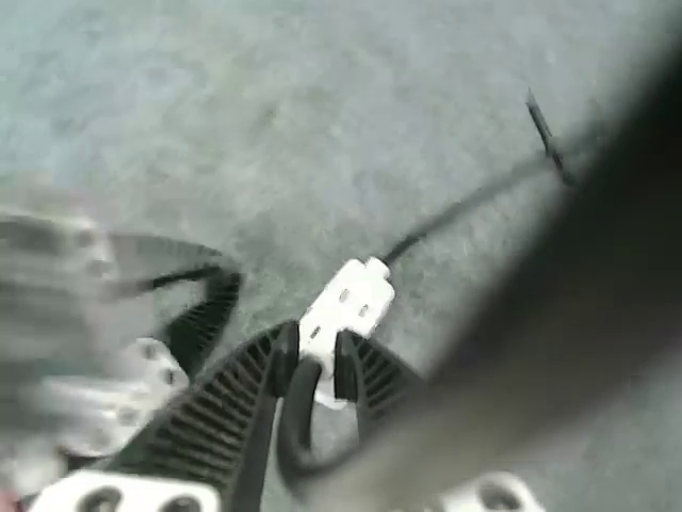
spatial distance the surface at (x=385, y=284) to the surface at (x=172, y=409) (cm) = 15.5
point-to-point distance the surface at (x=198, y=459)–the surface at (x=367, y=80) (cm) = 22.8
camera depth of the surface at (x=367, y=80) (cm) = 26.4
